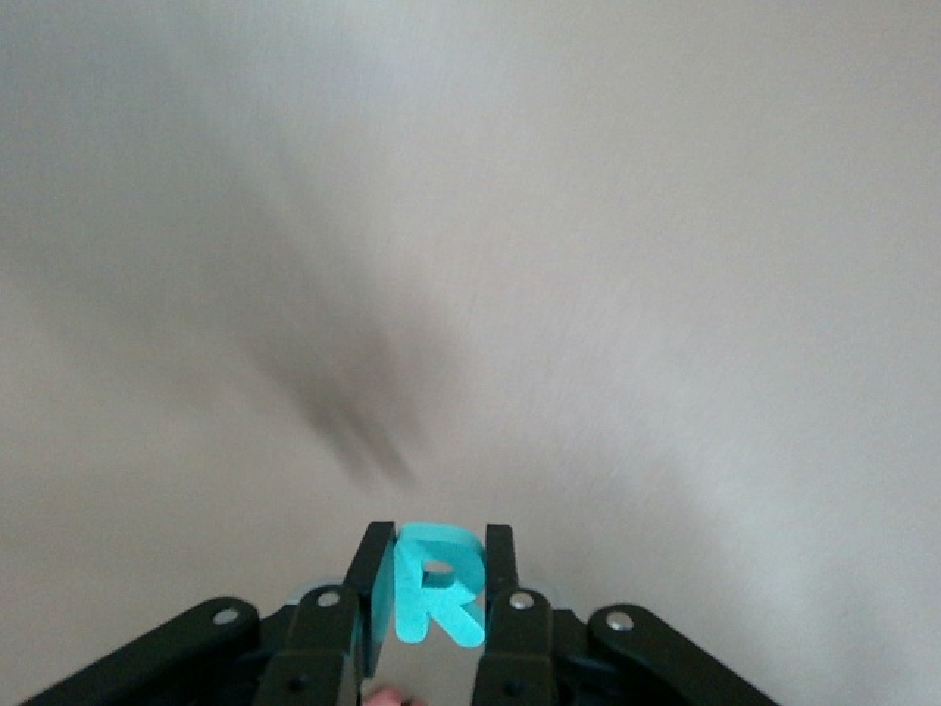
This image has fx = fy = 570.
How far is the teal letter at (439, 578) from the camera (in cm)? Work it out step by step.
True size ~ 2.8 cm
Edge pixels: (439, 525), (439, 622)
Size in pixels = 622 - 525 = 97 px
Depth = focal length * true size / size in pixels = 570 * 2.8 / 97 = 16.5 cm
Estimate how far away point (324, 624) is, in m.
0.11
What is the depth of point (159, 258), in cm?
20.8
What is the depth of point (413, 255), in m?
0.21
